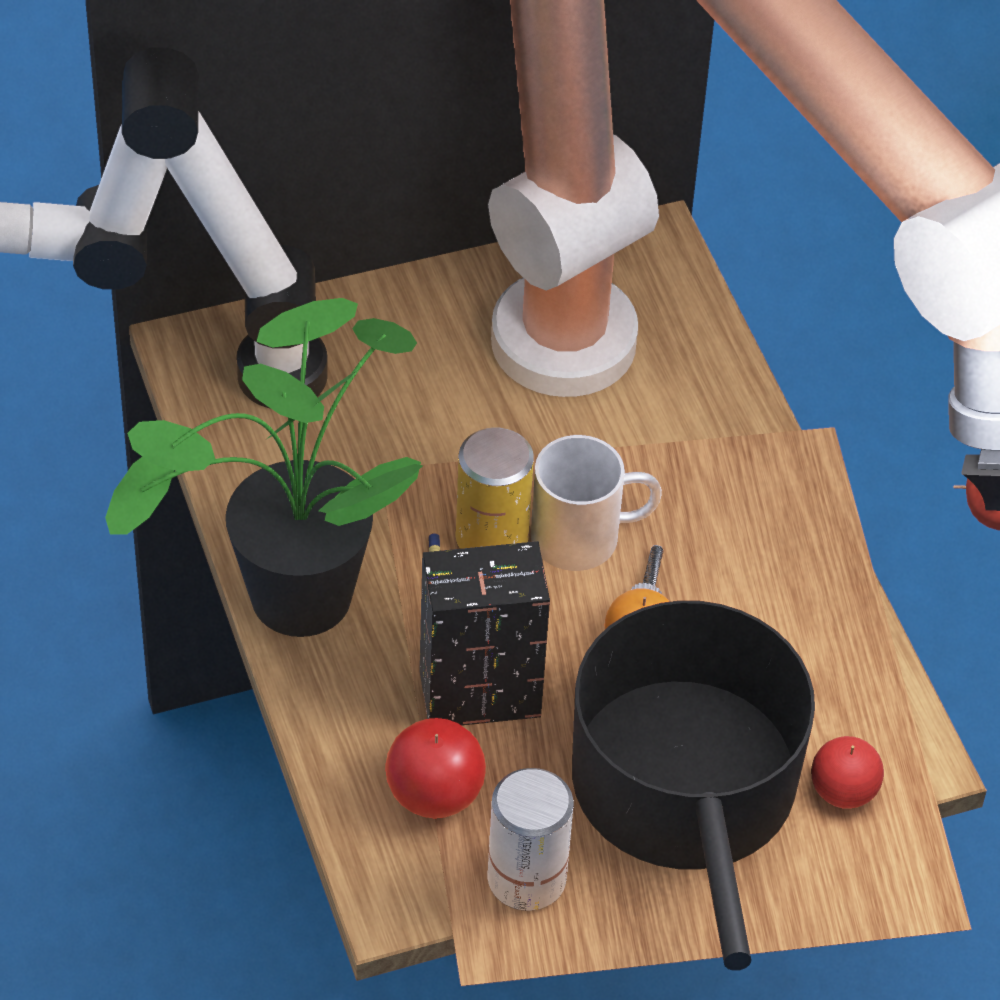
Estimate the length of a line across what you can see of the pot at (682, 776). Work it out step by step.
Actual size ≈ 19.0 cm
Edges: (572, 750), (792, 803)
Apparent size = √((792 − 572)² + (803 − 750)²) = 226 px
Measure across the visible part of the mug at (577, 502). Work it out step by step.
Actual size ≈ 9.0 cm
Edges: (535, 473), (617, 531)
Apparent size = √((617 − 535)² + (531 − 473)²) = 100 px
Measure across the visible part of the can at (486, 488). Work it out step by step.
Actual size ≈ 6.5 cm
Edges: (457, 487), (531, 490)
Apparent size = √((531 − 457)² + (490 − 487)²) = 74 px
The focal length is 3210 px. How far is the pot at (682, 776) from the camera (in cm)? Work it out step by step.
Depth = focal length × actual size ÷ apparent size = 3210 × 19.0 ÷ 226 = 269.9 cm
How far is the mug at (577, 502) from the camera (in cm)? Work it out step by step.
Depth = focal length × actual size ÷ apparent size = 3210 × 9.0 ÷ 100 = 288.9 cm
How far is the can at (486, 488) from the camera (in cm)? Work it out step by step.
Depth = focal length × actual size ÷ apparent size = 3210 × 6.5 ÷ 74 = 282.0 cm
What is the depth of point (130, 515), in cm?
258.4
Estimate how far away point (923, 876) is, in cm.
270.4
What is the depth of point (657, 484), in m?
2.868
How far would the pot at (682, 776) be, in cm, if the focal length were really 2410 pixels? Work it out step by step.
Depth = focal length × actual size ÷ apparent size = 2410 × 19.0 ÷ 226 = 202.6 cm
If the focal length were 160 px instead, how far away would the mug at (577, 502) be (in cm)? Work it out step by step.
Depth = focal length × actual size ÷ apparent size = 160 × 9.0 ÷ 100 = 14.4 cm
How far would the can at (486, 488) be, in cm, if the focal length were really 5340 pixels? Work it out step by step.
Depth = focal length × actual size ÷ apparent size = 5340 × 6.5 ÷ 74 = 469.1 cm
